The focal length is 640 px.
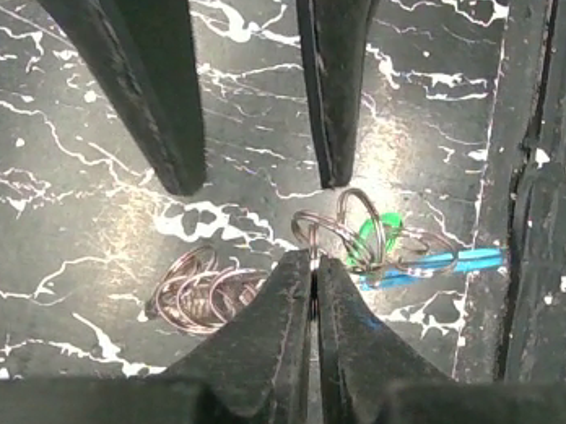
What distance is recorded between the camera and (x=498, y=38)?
1.418 feet

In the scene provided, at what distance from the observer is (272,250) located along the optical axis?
397 mm

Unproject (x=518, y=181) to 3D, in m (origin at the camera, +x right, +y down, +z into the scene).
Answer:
(0.162, -0.021, 0.430)

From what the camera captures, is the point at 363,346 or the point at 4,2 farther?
the point at 4,2

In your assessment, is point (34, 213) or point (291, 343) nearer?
point (291, 343)

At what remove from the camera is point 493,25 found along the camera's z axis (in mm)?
433

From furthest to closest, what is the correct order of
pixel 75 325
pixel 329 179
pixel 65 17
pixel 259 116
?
1. pixel 259 116
2. pixel 75 325
3. pixel 329 179
4. pixel 65 17

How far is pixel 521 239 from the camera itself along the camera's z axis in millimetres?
426

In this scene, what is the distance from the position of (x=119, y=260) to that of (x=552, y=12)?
344 mm

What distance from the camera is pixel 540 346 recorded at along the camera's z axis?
416mm

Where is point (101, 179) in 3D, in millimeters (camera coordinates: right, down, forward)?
(-108, -20, 389)

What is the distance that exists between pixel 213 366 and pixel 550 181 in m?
0.399

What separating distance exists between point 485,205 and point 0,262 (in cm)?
30.5

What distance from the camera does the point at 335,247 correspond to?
406 millimetres

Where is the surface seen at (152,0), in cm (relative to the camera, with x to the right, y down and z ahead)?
(-1.9, -3.1, 9.3)

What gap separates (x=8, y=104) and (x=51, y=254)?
9.3 centimetres

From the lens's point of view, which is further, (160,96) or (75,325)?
(75,325)

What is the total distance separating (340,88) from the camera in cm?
9.8

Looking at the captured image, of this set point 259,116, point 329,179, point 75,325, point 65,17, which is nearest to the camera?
point 65,17

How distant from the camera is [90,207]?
15.21 inches

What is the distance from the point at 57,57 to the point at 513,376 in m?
0.352

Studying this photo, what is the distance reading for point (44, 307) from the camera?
377mm

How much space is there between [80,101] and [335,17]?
333 millimetres
